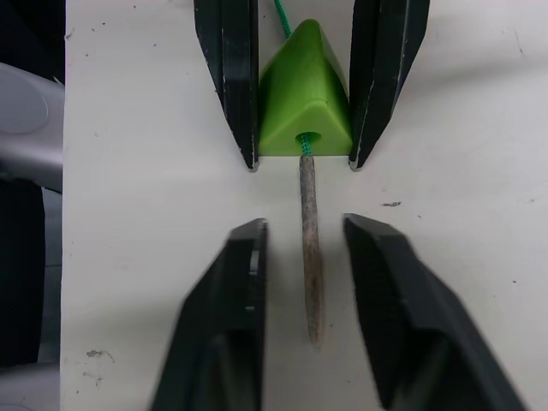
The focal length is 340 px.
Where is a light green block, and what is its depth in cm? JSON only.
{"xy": [303, 98], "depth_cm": 9.1}
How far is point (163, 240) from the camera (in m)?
0.100
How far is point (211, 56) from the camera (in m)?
0.085
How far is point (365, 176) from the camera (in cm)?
10.7
